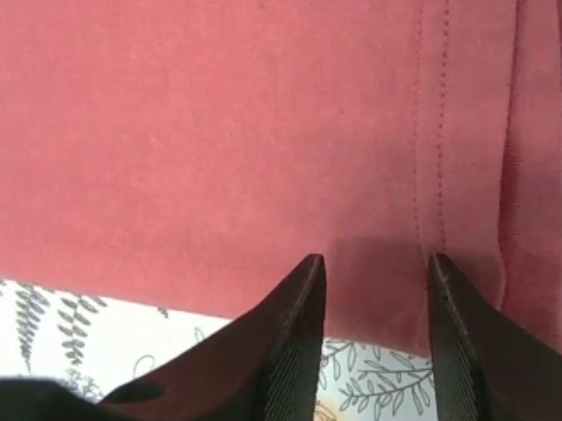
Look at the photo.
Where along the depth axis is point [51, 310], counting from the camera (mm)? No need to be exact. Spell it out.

Two hundred twenty-two millimetres.

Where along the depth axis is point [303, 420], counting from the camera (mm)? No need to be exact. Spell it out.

One hundred fourteen millimetres.

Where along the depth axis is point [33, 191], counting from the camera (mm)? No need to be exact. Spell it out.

Two hundred six millimetres.

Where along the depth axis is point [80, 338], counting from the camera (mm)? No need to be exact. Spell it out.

Two hundred nineteen millimetres.

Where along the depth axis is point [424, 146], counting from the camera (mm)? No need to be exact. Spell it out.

One hundred forty millimetres.

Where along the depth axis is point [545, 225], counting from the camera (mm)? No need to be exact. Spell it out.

One hundred thirty-two millimetres.

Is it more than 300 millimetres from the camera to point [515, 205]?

Nope.

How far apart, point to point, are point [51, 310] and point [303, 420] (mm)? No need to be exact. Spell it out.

One hundred thirty-one millimetres.

